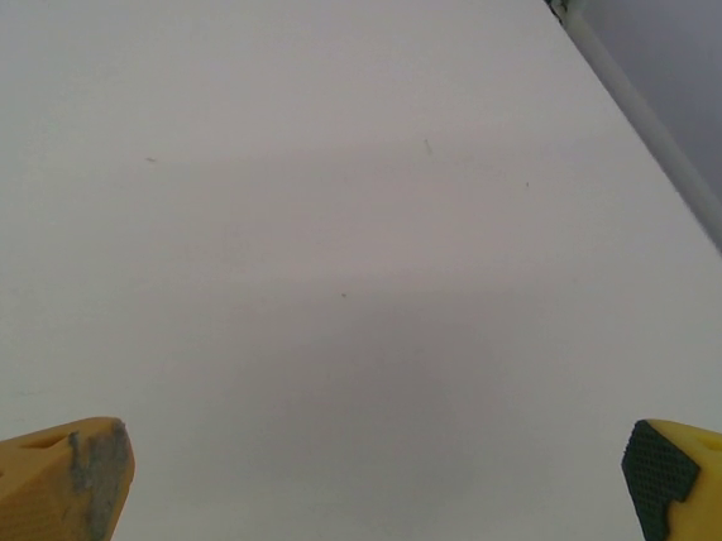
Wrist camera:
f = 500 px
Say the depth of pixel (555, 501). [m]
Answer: Approximately 0.194 meters.
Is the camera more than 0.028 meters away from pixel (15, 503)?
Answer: Yes.
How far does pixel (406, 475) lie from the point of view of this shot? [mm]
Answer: Approximately 193 millimeters.
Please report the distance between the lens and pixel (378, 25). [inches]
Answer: Approximately 14.4 inches.
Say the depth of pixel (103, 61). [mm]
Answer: Approximately 307 millimeters.
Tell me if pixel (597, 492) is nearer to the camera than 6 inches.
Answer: No.
